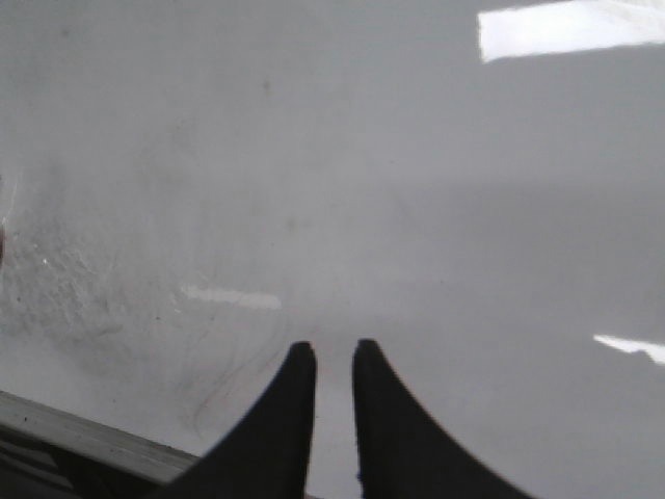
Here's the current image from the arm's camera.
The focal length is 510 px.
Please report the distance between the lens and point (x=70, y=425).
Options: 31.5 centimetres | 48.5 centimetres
31.5 centimetres
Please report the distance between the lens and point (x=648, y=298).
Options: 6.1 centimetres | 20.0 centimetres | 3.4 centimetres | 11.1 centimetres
20.0 centimetres
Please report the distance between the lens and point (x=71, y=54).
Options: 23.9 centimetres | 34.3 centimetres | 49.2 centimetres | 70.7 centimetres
34.3 centimetres
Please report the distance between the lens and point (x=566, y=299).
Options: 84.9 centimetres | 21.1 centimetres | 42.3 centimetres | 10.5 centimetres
21.1 centimetres
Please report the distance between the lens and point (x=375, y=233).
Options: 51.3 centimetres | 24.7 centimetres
24.7 centimetres
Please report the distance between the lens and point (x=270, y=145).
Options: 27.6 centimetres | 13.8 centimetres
27.6 centimetres
